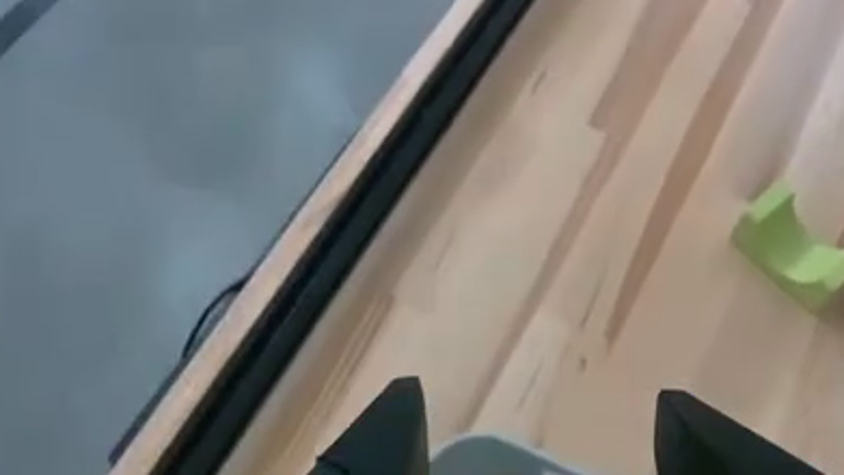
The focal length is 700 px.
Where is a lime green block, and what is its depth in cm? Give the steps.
Pixel: (808, 266)
Edge pixels: (749, 206), (840, 286)
Apparent size = sqrt((840 - 749)**2 + (286 - 206)**2) = 121 px
Actual size ~ 6.0 cm
Depth = focal length * actual size / apparent size = 700 * 6.0 / 121 = 34.7 cm
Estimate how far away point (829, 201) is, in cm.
39.5
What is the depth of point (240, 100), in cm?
145.8
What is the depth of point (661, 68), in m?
0.429
